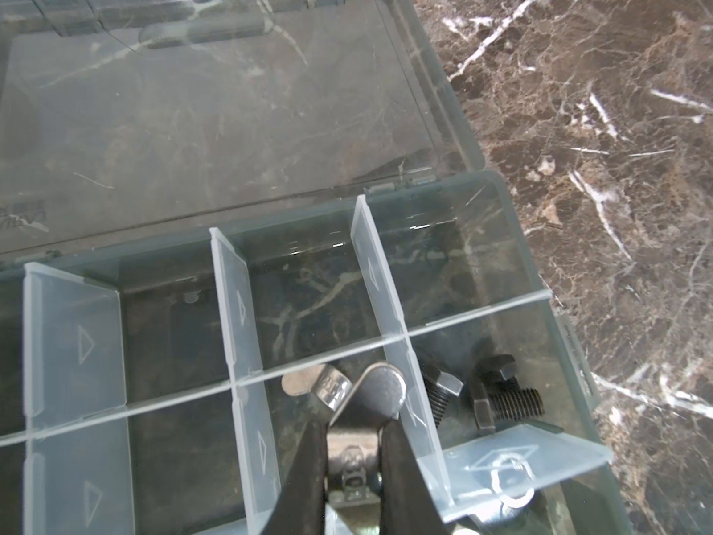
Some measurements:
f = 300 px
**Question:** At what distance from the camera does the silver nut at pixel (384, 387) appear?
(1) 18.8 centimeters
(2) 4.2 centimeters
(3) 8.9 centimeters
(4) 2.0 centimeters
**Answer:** 3

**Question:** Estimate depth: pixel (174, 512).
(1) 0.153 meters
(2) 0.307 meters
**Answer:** 1

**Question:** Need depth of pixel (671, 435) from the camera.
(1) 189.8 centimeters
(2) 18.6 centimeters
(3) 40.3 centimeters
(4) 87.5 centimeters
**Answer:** 2

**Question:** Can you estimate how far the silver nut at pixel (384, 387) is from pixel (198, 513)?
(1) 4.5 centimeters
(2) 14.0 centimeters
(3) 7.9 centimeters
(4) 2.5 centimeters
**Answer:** 2

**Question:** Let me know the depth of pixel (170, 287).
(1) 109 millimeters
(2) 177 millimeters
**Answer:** 2

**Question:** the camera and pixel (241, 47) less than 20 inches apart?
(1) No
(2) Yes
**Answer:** 2

